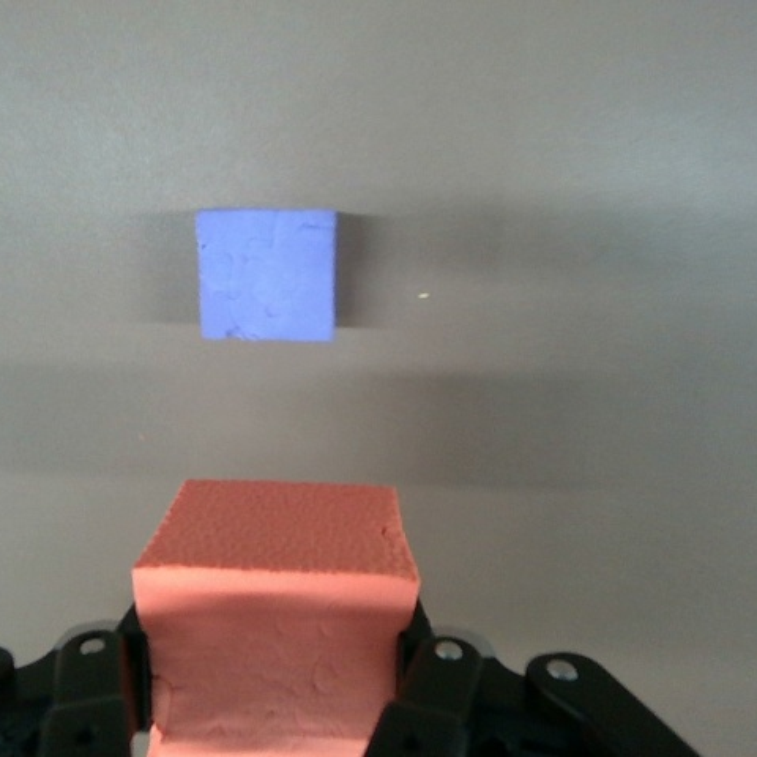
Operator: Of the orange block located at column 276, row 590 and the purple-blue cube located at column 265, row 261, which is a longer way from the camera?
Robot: The purple-blue cube lies farther out.
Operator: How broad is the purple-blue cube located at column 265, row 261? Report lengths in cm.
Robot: Approximately 5.9 centimetres.
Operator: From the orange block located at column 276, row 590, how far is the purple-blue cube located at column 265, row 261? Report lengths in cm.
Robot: Looks like 17.6 centimetres.
